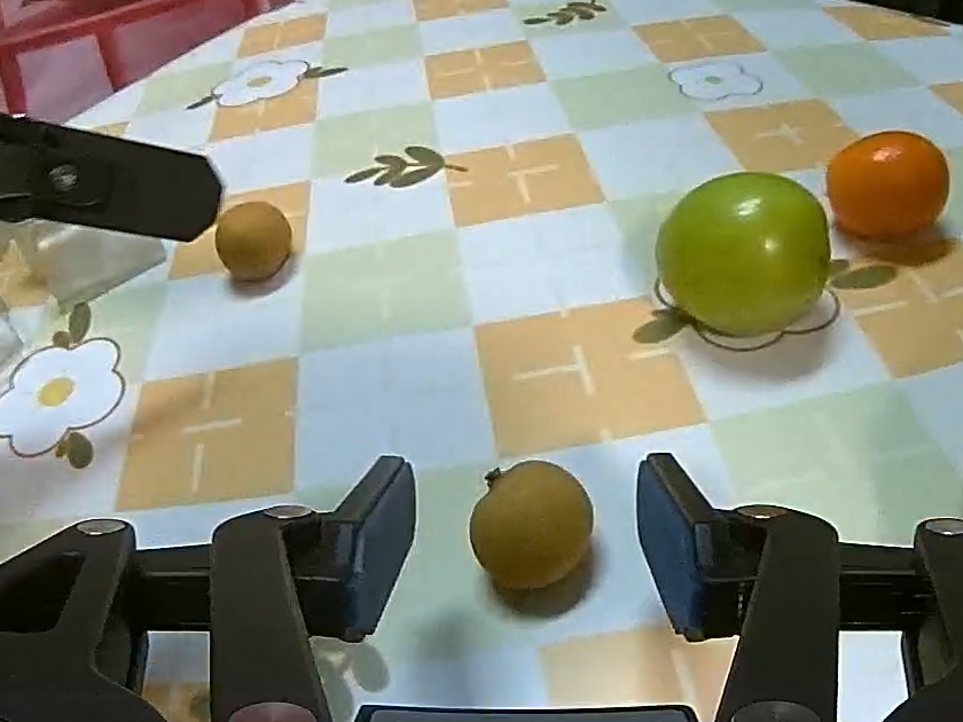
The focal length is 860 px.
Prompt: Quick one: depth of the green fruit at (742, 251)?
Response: 22.1 centimeters or so.

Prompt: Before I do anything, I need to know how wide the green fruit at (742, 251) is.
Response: Something like 4.9 centimeters.

